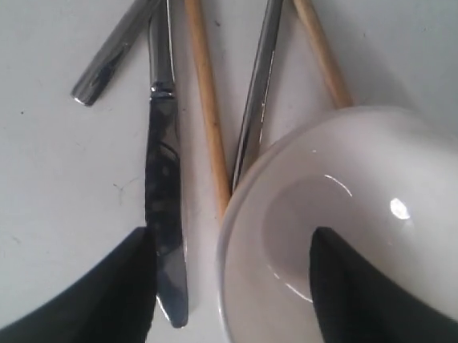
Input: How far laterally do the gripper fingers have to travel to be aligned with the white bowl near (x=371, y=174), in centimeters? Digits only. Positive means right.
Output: 5.9
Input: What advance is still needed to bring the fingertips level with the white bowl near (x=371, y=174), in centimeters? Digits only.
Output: 5.4
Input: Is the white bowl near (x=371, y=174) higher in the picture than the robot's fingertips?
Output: yes
